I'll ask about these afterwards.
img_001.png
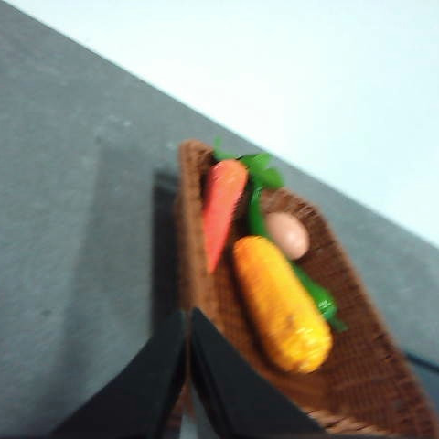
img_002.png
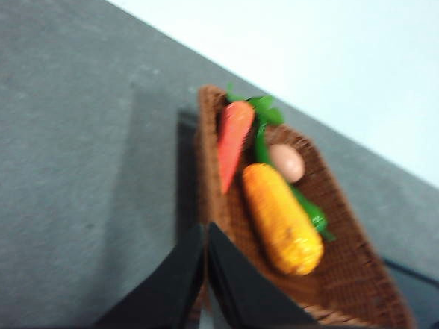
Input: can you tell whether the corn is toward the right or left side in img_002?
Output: Right.
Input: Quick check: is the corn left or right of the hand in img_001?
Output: Right.
